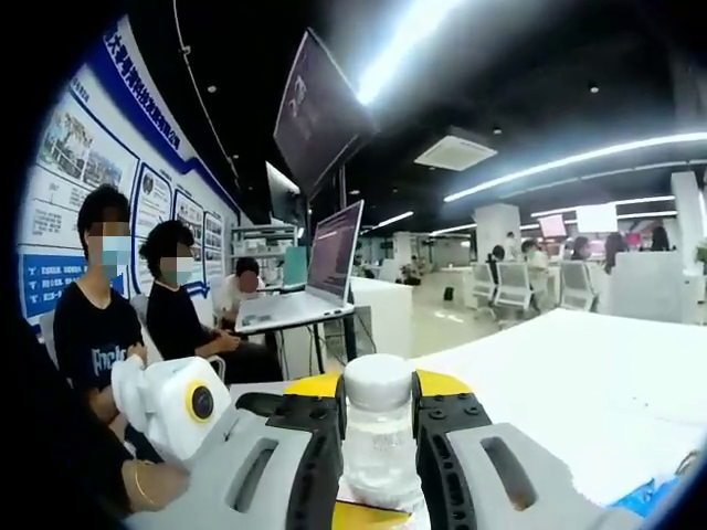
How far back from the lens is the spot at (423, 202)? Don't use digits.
four hundred ninety-three centimetres
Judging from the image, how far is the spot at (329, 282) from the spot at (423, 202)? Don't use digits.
four hundred seventy-three centimetres
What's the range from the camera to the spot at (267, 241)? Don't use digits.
four hundred thirty-nine centimetres
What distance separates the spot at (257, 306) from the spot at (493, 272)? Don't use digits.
three hundred five centimetres
